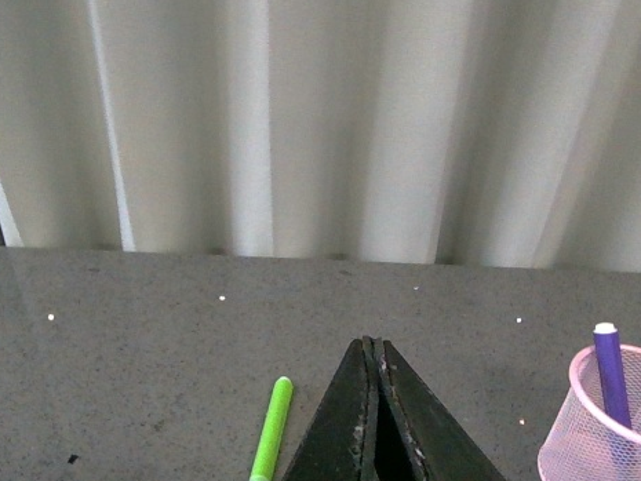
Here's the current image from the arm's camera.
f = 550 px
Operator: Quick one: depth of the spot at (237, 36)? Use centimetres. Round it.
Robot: 52 centimetres, roughly.
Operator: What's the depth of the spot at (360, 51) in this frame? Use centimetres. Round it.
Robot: That's 55 centimetres.
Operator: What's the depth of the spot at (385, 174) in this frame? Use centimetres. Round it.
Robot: It's 60 centimetres away.
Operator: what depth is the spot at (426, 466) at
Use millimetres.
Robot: Looks like 68 millimetres.
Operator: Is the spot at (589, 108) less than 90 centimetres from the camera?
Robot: Yes
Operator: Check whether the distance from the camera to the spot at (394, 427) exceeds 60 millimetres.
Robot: Yes
